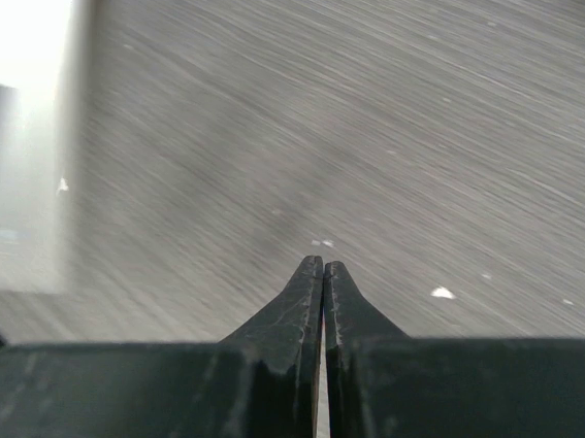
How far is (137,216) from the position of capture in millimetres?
320

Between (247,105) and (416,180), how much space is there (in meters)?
0.136

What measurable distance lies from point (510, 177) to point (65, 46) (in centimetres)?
37.3

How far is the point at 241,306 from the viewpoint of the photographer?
0.279m

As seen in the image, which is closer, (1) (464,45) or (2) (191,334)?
(2) (191,334)

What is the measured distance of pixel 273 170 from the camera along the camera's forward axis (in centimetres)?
30.6

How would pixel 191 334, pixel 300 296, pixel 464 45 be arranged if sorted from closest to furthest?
pixel 300 296, pixel 191 334, pixel 464 45

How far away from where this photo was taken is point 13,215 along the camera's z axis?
346mm

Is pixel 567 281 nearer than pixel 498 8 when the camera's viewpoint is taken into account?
Yes

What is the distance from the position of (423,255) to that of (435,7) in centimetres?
18.8

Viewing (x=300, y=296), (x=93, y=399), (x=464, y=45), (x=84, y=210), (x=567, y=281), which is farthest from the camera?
(x=84, y=210)

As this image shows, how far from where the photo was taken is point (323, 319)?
3.96 inches

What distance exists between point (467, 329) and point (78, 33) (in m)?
0.390

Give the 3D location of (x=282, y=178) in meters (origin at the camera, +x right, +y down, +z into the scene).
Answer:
(-0.006, -0.027, 0.302)

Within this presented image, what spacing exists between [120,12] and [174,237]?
22.0cm

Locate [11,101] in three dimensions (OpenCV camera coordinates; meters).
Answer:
(-0.231, -0.098, 0.387)

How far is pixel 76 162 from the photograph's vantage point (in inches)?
13.76

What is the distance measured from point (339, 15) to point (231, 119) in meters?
0.115

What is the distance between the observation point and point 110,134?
13.82 inches

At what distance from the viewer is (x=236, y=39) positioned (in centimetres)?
35.3

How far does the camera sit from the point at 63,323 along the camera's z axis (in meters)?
0.306

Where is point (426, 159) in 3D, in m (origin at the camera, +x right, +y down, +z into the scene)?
(0.087, -0.039, 0.282)

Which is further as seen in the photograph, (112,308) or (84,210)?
(84,210)
